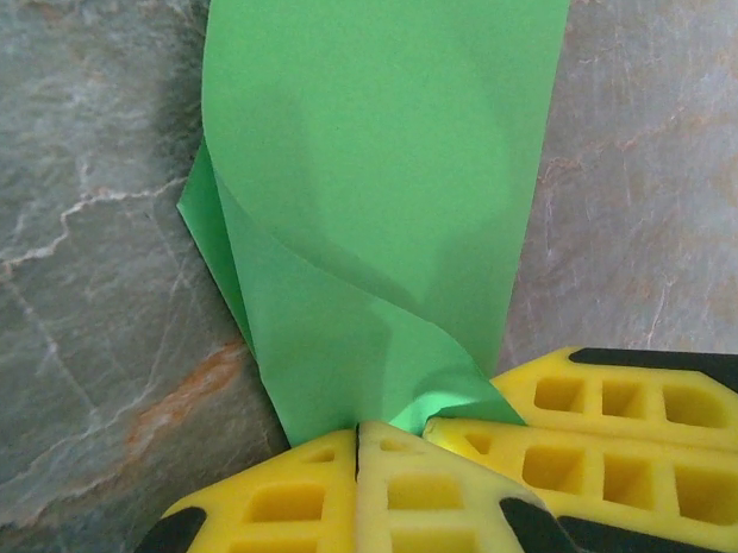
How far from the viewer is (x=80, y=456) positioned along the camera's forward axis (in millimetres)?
62

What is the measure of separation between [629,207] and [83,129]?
212 millimetres

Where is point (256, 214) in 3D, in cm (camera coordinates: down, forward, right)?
(-1.0, 7.9, -1.9)

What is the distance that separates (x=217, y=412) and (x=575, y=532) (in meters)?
0.06

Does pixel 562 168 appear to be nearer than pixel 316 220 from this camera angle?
No

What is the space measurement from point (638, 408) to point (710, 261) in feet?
0.98

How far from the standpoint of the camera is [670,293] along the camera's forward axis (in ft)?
0.86

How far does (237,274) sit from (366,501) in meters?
0.04

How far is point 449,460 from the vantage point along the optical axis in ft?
0.24

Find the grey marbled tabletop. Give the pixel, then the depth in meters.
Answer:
(80, 286), 0.061 meters

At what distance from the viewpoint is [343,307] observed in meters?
0.09

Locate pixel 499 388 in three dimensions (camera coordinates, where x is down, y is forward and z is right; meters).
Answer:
(0.026, 0.110, 0.030)

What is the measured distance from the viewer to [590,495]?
0.08 m

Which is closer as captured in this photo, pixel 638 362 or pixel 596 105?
pixel 638 362

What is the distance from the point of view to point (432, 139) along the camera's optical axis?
0.11m

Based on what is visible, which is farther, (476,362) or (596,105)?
(596,105)

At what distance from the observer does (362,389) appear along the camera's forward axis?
95 mm

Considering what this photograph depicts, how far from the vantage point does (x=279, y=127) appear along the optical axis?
0.264 feet
